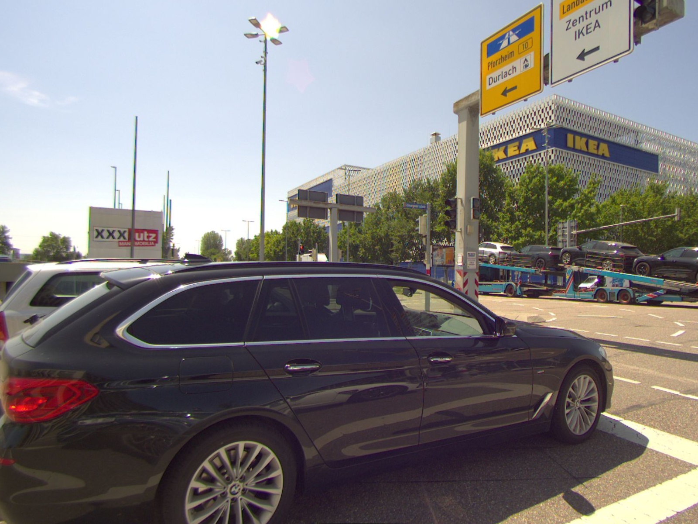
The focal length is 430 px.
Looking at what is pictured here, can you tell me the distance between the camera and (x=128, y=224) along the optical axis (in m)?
33.9

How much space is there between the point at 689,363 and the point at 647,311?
9.80 meters

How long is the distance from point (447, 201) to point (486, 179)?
55287 millimetres

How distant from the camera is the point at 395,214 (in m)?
75.5

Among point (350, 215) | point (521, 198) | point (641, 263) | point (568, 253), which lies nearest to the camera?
point (641, 263)

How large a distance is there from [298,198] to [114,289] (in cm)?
2554

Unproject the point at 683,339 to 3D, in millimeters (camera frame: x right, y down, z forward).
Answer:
(7044, 1572, 8808)

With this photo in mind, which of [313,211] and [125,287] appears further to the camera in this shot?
[313,211]

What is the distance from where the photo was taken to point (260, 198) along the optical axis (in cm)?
2340

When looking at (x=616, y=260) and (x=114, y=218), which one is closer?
(x=616, y=260)

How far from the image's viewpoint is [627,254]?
22.0m

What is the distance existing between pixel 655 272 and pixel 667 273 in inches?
24.7

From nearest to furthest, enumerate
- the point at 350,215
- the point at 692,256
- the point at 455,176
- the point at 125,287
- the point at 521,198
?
1. the point at 125,287
2. the point at 455,176
3. the point at 692,256
4. the point at 350,215
5. the point at 521,198

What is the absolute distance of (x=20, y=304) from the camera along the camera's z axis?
4281 millimetres

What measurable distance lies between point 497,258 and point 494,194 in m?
31.8

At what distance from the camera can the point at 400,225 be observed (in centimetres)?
7277

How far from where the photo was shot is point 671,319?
1260 cm

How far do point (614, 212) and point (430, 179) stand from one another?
1185 inches

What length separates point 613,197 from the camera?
54.3 m

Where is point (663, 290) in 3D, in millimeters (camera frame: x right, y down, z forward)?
(14941, 1312, 19917)

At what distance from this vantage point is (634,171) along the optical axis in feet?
256

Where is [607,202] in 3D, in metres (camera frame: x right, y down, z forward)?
(33.65, -7.47, 54.89)

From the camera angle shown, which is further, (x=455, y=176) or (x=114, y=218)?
(x=114, y=218)
